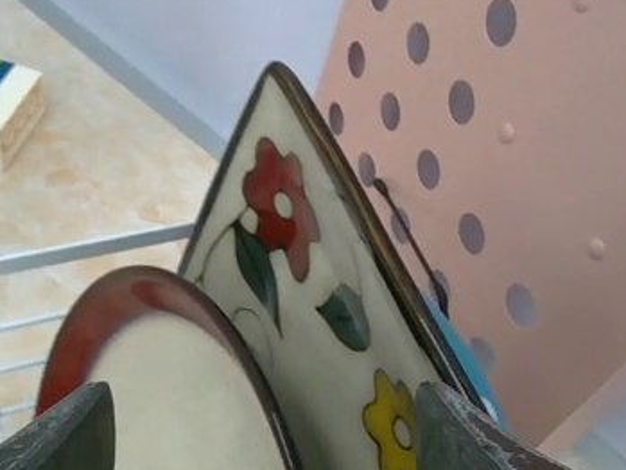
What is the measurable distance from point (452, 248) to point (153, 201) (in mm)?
205

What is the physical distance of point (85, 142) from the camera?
514mm

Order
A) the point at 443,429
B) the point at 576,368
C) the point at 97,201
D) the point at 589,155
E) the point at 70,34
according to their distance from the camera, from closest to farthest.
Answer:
the point at 443,429, the point at 589,155, the point at 576,368, the point at 97,201, the point at 70,34

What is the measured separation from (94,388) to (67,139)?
409 mm

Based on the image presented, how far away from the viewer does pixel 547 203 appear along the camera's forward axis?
321 mm

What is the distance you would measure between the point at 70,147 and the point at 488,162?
28.6 centimetres

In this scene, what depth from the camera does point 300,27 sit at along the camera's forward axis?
1.543ft

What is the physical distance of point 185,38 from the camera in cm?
54.2

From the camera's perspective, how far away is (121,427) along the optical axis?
0.28m

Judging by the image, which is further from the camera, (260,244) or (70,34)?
(70,34)

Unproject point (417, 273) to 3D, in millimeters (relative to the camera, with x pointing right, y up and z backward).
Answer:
(55, -21, -416)

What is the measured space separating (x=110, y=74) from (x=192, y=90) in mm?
69

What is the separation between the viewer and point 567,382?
1.059 feet

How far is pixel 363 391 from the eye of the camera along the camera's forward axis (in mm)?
215

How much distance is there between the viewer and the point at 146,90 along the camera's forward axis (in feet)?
1.88

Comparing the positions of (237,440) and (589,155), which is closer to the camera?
(237,440)

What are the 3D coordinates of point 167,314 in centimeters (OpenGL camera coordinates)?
(-4.9, -2.7, -25.6)

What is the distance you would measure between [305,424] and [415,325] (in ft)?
0.23

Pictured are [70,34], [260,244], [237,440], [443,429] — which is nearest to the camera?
[443,429]

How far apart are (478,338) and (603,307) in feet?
0.28

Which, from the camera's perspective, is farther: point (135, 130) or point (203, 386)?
point (135, 130)

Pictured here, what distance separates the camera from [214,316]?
8.83 inches

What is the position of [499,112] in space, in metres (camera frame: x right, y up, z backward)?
(0.079, 0.052, -0.338)
